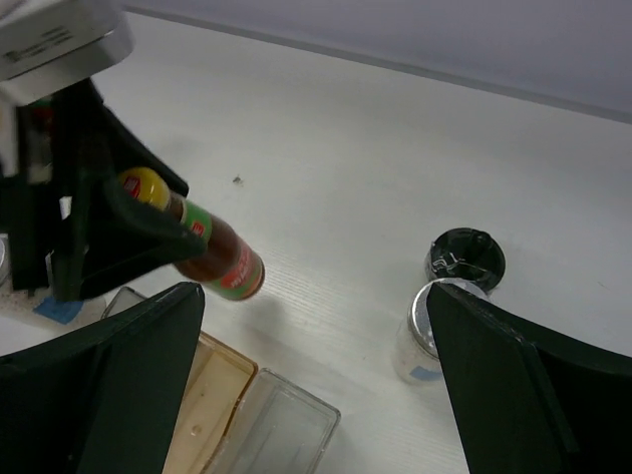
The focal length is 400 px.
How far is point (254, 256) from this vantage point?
0.359 m

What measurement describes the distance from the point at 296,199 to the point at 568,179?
13.06 inches

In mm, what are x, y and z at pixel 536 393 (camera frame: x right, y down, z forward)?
(43, 30, 76)

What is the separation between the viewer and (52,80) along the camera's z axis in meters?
0.131

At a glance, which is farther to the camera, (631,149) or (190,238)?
(631,149)

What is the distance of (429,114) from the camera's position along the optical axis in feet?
1.765

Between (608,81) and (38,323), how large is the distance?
738mm

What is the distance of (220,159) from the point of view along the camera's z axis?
0.531 metres

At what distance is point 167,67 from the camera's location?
622mm

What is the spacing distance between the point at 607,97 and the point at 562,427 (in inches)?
24.71

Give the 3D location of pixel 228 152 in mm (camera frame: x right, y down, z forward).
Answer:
(-119, -114, 535)

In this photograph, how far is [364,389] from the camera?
0.389m

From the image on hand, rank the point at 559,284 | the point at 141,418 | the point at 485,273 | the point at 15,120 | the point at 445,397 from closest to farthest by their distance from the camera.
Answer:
the point at 141,418 < the point at 15,120 < the point at 485,273 < the point at 445,397 < the point at 559,284

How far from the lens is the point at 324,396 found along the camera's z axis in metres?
0.389

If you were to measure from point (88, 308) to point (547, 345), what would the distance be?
17.61 inches

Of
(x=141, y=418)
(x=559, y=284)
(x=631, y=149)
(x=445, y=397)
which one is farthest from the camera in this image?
(x=631, y=149)

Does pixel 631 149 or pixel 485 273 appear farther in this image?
pixel 631 149

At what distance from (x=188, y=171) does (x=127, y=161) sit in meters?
0.306

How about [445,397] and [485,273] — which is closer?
[485,273]

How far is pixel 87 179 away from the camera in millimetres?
160

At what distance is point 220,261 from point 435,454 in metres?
0.263

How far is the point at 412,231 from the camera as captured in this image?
1.514ft

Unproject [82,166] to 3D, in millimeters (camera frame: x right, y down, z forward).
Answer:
(-95, -29, 159)
